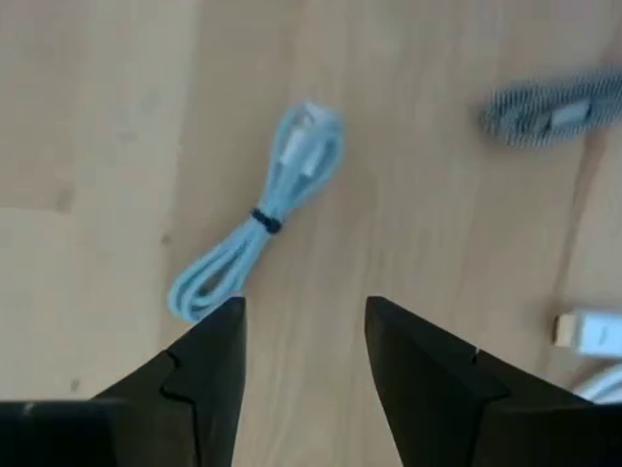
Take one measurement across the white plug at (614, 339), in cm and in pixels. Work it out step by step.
Actual span: about 2.1 cm
Opposite edges: (613, 357), (618, 312)
Span in the image = sqrt((618 - 613)^2 + (357 - 312)^2) = 45 px
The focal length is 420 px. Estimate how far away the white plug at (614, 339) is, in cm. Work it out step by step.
Distance from the camera = focal length * actual span / span in the image = 420 * 2.1 / 45 = 19.6 cm
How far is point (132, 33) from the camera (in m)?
0.190
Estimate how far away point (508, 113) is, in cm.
18.1
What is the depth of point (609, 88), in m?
0.182
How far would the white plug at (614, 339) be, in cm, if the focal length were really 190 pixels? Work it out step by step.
Distance from the camera = focal length * actual span / span in the image = 190 * 2.1 / 45 = 8.9 cm
